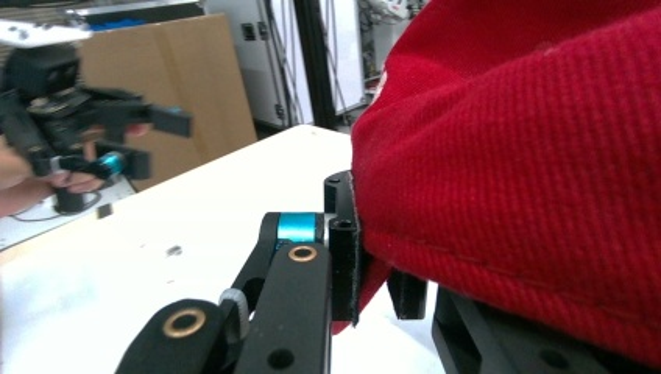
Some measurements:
Estimate depth: the spot at pixel <243, 139>.
Answer:
212.3 cm
Distance from camera: which is greater, the spot at pixel <370, 287> or the spot at pixel <198, 278>?
Answer:
the spot at pixel <198, 278>
Estimate depth: the spot at pixel <108, 299>.
Answer:
35.5 cm
Please verify whether the lens is less than 90 cm from the spot at pixel <247, 237>.
Answer:
yes
i need the depth for the spot at pixel <176, 52>
Answer:
174.8 cm
Straight-line distance, the spot at pixel <370, 287> to the spot at pixel <247, 237>?
Answer:
34.2 cm
How far from the camera would you say the spot at pixel <183, 228> is?
Answer:
45.6 cm
